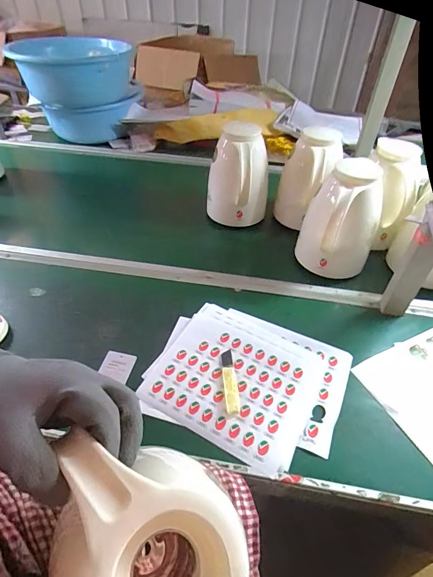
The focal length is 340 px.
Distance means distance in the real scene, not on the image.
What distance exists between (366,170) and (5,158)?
3.189 ft

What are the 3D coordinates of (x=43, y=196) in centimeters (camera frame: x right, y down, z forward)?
(-47.1, -24.9, 93.6)

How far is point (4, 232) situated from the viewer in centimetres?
81.5

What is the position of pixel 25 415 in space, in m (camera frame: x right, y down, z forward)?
(-0.121, 0.080, 0.219)

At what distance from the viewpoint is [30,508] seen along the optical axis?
33.0cm

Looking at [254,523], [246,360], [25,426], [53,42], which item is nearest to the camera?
[25,426]

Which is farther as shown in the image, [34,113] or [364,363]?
[34,113]

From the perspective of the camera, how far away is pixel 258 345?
0.576m

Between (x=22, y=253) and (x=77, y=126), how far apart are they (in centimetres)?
44.5

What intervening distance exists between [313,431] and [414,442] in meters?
0.139

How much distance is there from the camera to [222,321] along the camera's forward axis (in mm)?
610

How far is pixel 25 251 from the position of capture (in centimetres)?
70.4

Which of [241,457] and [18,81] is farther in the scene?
[18,81]

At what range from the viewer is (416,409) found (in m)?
0.519

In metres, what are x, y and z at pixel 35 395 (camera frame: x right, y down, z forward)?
(-0.119, 0.070, 0.226)

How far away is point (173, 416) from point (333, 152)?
0.584m

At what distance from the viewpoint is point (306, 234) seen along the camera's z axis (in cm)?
72.5

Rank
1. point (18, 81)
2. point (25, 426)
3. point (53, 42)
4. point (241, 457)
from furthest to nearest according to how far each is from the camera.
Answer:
1. point (18, 81)
2. point (53, 42)
3. point (241, 457)
4. point (25, 426)

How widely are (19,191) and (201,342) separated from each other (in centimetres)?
69.9

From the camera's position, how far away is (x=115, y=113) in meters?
0.929

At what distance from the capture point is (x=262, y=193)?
795mm

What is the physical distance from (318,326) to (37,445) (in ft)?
1.652

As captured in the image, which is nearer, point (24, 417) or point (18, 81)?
point (24, 417)
